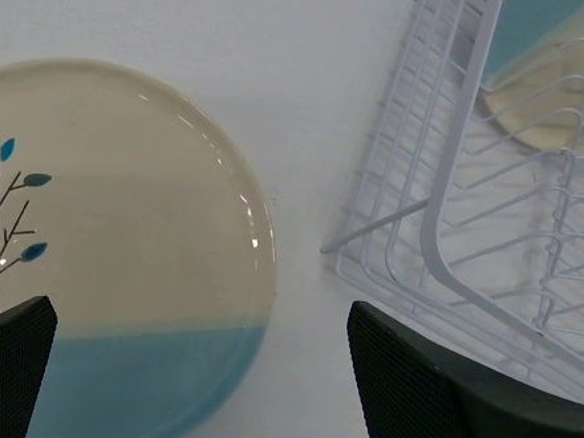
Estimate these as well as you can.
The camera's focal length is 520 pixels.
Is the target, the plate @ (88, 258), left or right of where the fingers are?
left
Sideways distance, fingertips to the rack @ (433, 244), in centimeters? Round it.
10 centimeters right
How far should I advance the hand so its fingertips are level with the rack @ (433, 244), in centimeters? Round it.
6 centimeters
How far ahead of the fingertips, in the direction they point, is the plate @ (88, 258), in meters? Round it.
0.08 meters
